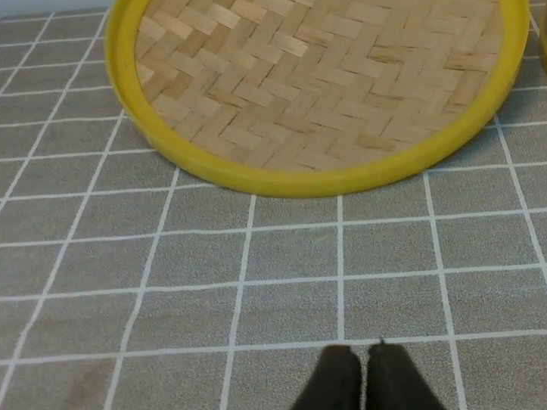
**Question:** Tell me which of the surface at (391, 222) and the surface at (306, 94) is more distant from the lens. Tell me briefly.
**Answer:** It would be the surface at (306, 94).

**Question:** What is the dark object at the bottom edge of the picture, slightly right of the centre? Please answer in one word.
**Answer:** Gripper

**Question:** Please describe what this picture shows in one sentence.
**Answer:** A round, woven tray with a yellow rim rests on a grey surface marked with a grid of white lines, with the dark tips of a gripper visible at the bottom edge.

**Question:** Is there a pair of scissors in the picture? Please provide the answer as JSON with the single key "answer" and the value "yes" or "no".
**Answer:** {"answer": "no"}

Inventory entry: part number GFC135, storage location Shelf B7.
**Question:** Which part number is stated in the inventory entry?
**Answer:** The part number stated in the inventory entry is GFC135.

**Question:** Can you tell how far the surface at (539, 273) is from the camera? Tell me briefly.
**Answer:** Depth: 304 millimetres.

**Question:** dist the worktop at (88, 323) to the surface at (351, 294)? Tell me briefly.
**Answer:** 121 millimetres

